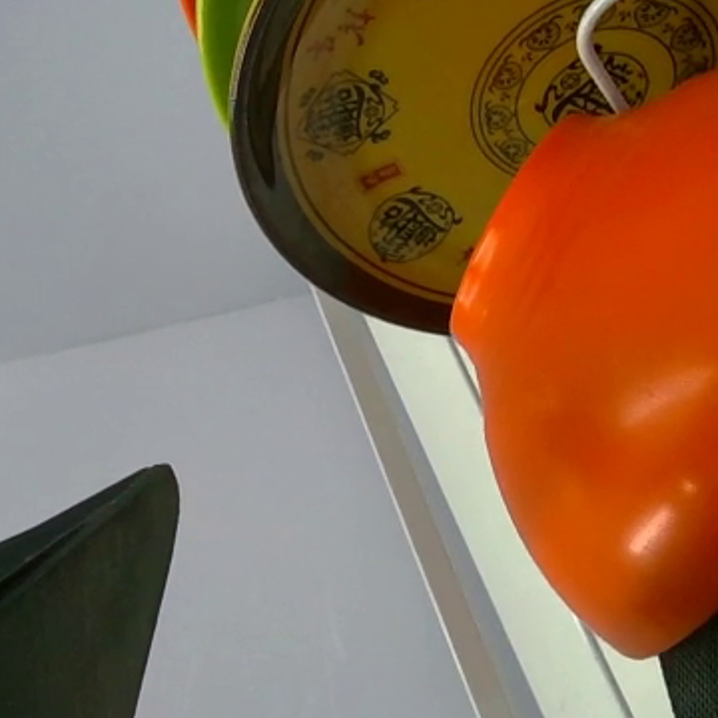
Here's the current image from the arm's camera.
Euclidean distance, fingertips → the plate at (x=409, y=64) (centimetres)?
7.6
